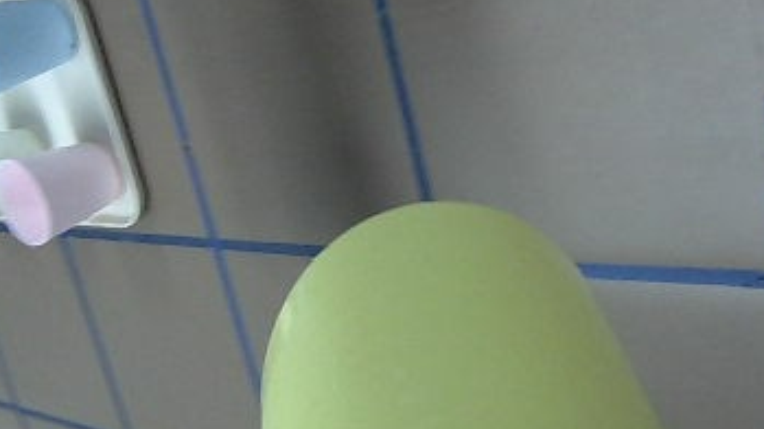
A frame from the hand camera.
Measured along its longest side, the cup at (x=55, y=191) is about 10cm.
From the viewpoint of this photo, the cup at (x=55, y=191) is 84cm away.
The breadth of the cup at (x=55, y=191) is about 7cm.
